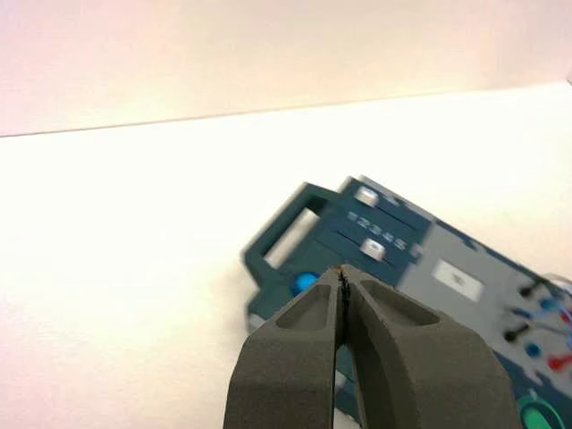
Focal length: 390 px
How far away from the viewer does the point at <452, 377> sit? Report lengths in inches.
The camera sees the point at <452, 377> at a depth of 2.7in.
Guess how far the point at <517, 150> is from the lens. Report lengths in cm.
The distance between the lens and the point at <517, 150> is 62.5cm.
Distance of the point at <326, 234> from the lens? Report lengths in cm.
From the viewpoint of this photo, the point at <326, 234> is 40.5cm away.
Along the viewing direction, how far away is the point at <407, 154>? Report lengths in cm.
The estimated depth of the point at <407, 154> from the camera is 60.1cm.
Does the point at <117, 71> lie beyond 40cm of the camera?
Yes
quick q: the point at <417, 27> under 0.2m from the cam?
No
